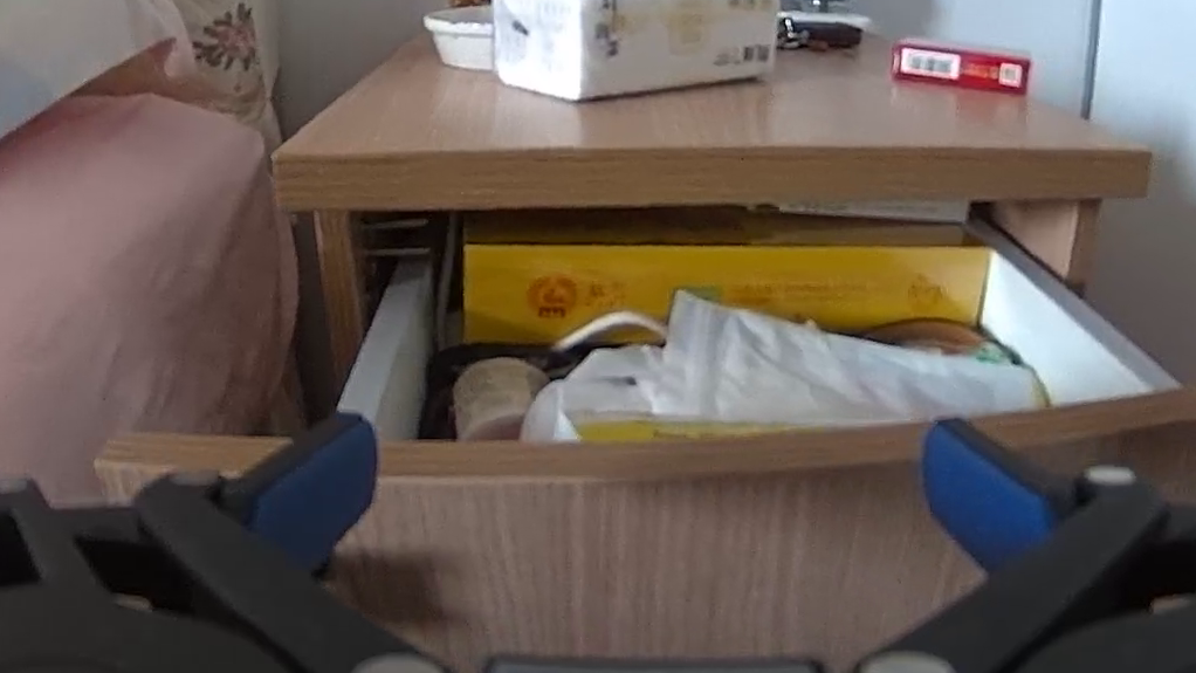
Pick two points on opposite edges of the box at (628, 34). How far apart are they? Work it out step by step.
Actual size ~ 15.6 cm
Endpoints: (495, 40), (776, 28)
Size in the image = sqrt((776 - 495)**2 + (40 - 28)**2) = 281 px
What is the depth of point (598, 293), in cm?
40.1
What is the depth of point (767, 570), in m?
0.199
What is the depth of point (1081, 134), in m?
0.397
